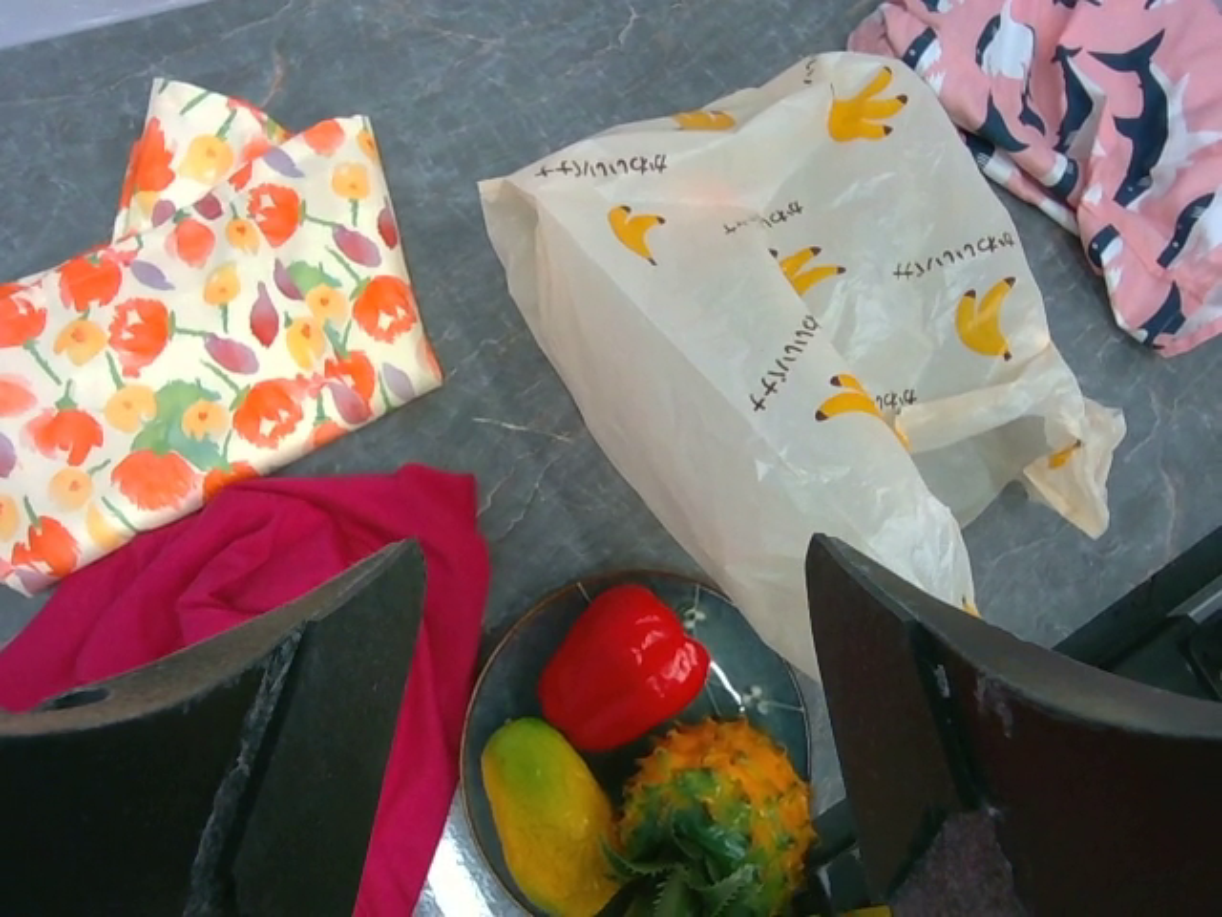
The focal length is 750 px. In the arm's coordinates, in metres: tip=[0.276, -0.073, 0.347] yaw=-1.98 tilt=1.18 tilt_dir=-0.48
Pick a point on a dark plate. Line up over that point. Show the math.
Dark plate: pixel (501, 669)
Where the gripper would land: (534, 646)
Error right in the image ≈ -0.019 m
Error up in the image ≈ -0.014 m
Image right, in the arm's axes = (cos(yaw), sin(yaw)) = (cos(-1.98), sin(-1.98)) = (-0.398, -0.917)
Image up, in the arm's axes = (-sin(yaw), cos(yaw)) = (0.917, -0.398)
Move = error right * image right + error up * image up = -0.019 * (-0.398, -0.917) + (-0.014) * (0.917, -0.398) = (-0.005, 0.023) m
Target = tip + move = (0.276, -0.073) + (-0.005, 0.023) = (0.271, -0.050) m
Length of the move = sqrt((-0.005)^2 + 0.023^2) = 0.024 m
Lined up before moving (within 0.02 m)? 0.024 >= 0.02, so no
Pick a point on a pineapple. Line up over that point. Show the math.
Pineapple: pixel (726, 812)
Where the gripper would land: (534, 646)
Error right in the image ≈ 0.088 m
Error up in the image ≈ -0.082 m
Image right, in the arm's axes = (cos(yaw), sin(yaw)) = (cos(-1.98), sin(-1.98)) = (-0.398, -0.917)
Image up, in the arm's axes = (-sin(yaw), cos(yaw)) = (0.917, -0.398)
Move = error right * image right + error up * image up = 0.088 * (-0.398, -0.917) + (-0.082) * (0.917, -0.398) = (-0.110, -0.048) m
Target = tip + move = (0.276, -0.073) + (-0.110, -0.048) = (0.166, -0.121) m
Length of the move = sqrt((-0.110)^2 + (-0.048)^2) = 0.120 m
Lined up before moving (within 0.02 m)? 0.120 >= 0.02, so no
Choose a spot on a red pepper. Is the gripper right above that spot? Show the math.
Red pepper: pixel (621, 661)
Where the gripper would land: (534, 646)
Error right in the image ≈ 0.044 m
Error up in the image ≈ -0.011 m
Image right, in the arm's axes = (cos(yaw), sin(yaw)) = (cos(-1.98), sin(-1.98)) = (-0.398, -0.917)
Image up, in the arm's axes = (-sin(yaw), cos(yaw)) = (0.917, -0.398)
Move = error right * image right + error up * image up = 0.044 * (-0.398, -0.917) + (-0.011) * (0.917, -0.398) = (-0.028, -0.036) m
Target = tip + move = (0.276, -0.073) + (-0.028, -0.036) = (0.248, -0.109) m
Length of the move = sqrt((-0.028)^2 + (-0.036)^2) = 0.046 m
Lined up (within 0.02 m)? 0.046 >= 0.02, so no
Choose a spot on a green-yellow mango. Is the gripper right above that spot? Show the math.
Green-yellow mango: pixel (539, 812)
Where the gripper would land: (534, 646)
Error right in the image ≈ 0.002 m
Error up in the image ≈ -0.084 m
Image right, in the arm's axes = (cos(yaw), sin(yaw)) = (cos(-1.98), sin(-1.98)) = (-0.398, -0.917)
Image up, in the arm's axes = (-sin(yaw), cos(yaw)) = (0.917, -0.398)
Move = error right * image right + error up * image up = 0.002 * (-0.398, -0.917) + (-0.084) * (0.917, -0.398) = (-0.078, 0.032) m
Target = tip + move = (0.276, -0.073) + (-0.078, 0.032) = (0.198, -0.041) m
Length of the move = sqrt((-0.078)^2 + 0.032^2) = 0.084 m
Lined up (within 0.02 m)? 0.084 >= 0.02, so no
